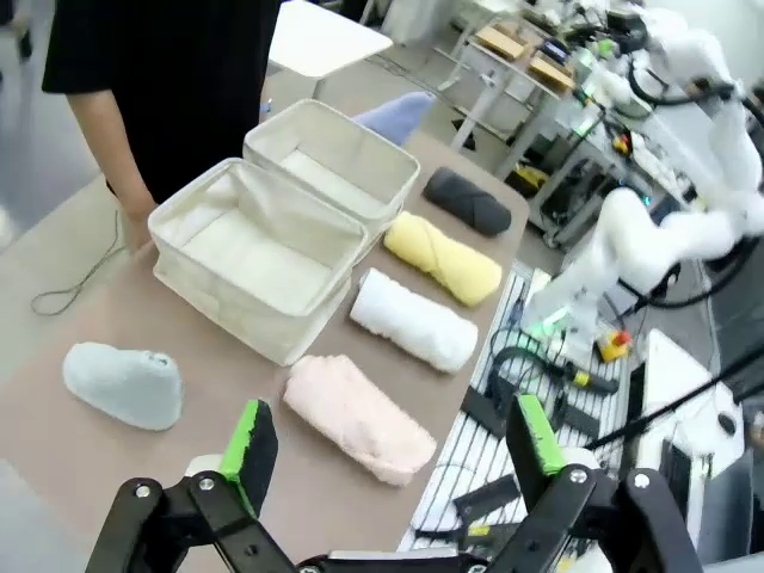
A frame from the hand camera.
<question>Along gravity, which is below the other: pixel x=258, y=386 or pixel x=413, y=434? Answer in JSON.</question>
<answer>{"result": "pixel x=258, y=386"}</answer>
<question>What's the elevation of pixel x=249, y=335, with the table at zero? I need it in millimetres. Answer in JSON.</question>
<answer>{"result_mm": 22}</answer>
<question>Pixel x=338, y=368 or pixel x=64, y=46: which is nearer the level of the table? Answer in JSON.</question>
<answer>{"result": "pixel x=338, y=368"}</answer>
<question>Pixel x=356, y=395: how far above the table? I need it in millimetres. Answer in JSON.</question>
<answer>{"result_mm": 47}</answer>
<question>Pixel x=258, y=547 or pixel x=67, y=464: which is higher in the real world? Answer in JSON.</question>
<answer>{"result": "pixel x=258, y=547"}</answer>
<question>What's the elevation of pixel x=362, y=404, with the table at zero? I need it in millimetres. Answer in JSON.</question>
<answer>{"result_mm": 45}</answer>
